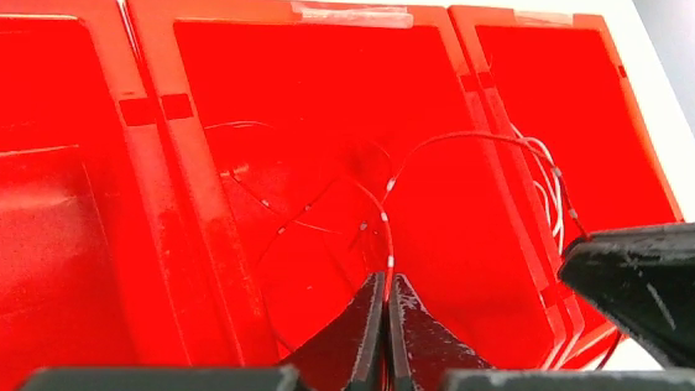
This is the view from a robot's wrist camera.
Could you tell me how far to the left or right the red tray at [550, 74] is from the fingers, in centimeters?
right: 9.4
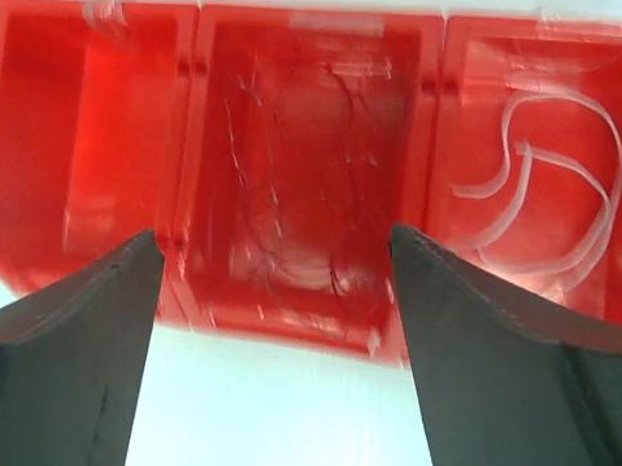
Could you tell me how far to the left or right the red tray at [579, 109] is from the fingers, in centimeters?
right: 17.2
